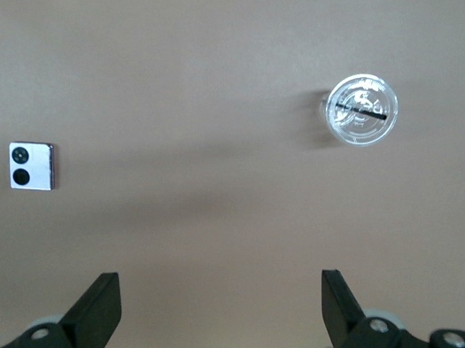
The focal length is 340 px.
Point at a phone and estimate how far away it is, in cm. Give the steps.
Position in the image: (32, 173)
Opposite edges: (31, 142), (32, 188)
Size in the image = √((32 − 31)² + (188 − 142)²) = 46 px
Actual size ≈ 8.5 cm
Distance from the camera = focal length × actual size / size in the image = 340 × 8.5 / 46 = 62.8 cm
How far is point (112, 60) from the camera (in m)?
0.601
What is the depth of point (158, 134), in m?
0.618
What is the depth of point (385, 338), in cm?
9.8
